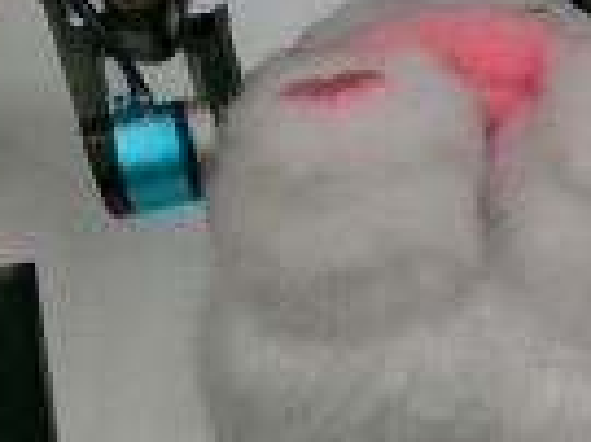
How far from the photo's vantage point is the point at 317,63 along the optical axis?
7.0 centimetres

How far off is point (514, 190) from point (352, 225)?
0.012m

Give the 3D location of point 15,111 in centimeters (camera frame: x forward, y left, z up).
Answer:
(43.5, 12.3, 4.8)

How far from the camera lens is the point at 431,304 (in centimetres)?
6.2

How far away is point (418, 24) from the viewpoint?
78 mm

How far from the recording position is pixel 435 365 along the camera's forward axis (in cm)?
6.2

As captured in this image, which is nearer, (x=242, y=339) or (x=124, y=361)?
(x=242, y=339)

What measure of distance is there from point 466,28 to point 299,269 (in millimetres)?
27

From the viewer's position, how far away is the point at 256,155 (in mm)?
64

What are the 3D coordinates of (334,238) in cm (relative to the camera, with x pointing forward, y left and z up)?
(6.1, -0.3, -0.1)

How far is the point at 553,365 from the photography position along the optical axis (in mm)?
61

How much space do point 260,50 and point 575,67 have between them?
1.288 ft

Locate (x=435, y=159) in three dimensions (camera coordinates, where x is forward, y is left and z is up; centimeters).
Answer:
(6.2, -0.9, 0.4)

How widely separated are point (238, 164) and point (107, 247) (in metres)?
0.305

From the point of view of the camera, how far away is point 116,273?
0.352 metres

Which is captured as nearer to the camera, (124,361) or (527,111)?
(527,111)

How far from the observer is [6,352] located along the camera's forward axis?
9.8 centimetres

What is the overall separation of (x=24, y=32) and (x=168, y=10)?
1.246 feet

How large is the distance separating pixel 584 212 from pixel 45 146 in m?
0.375

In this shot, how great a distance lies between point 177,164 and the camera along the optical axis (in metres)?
0.121
